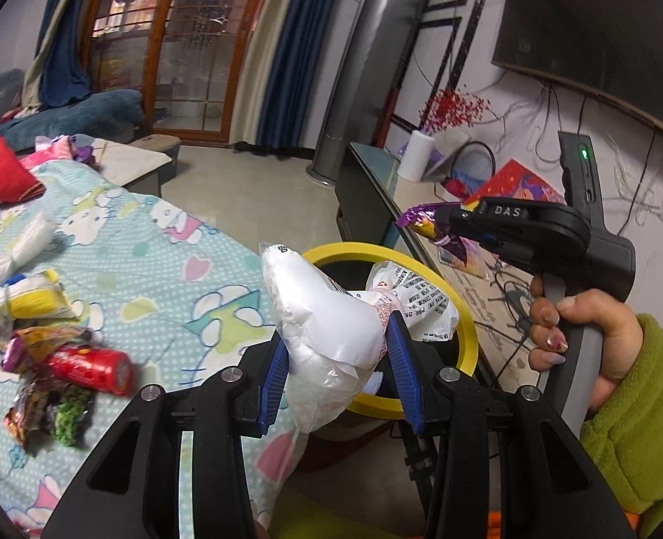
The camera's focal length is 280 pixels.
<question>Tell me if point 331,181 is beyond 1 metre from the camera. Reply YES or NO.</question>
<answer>YES</answer>
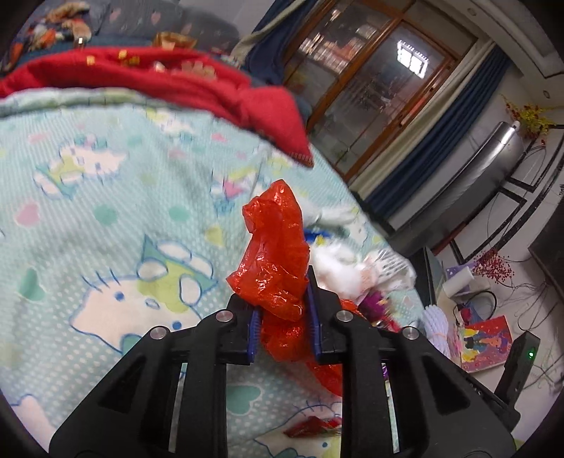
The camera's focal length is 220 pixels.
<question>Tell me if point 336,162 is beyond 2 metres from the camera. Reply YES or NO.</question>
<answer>YES</answer>
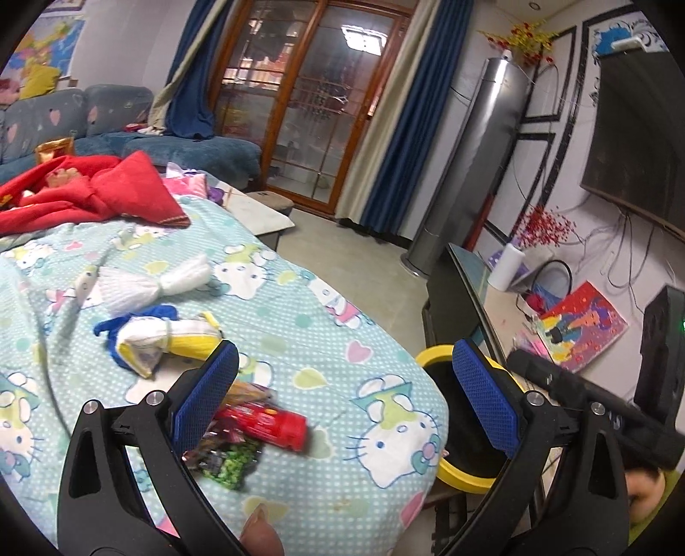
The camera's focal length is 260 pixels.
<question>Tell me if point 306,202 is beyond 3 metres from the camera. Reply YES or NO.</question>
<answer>NO</answer>
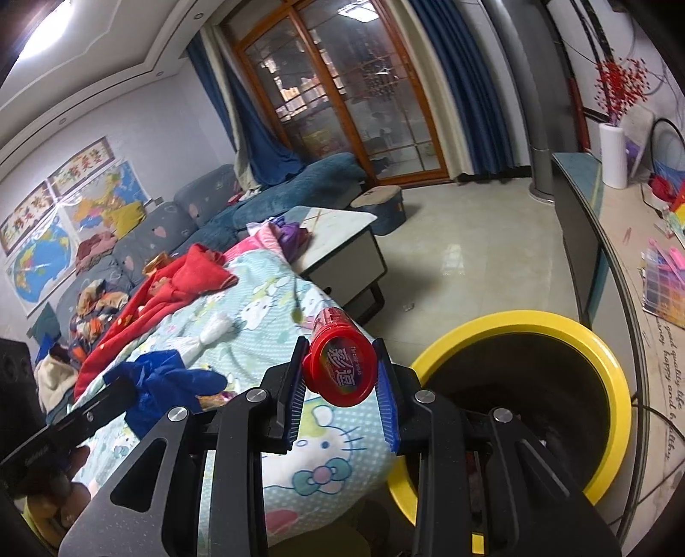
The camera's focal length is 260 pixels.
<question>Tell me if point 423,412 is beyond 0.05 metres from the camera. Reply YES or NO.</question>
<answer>YES</answer>
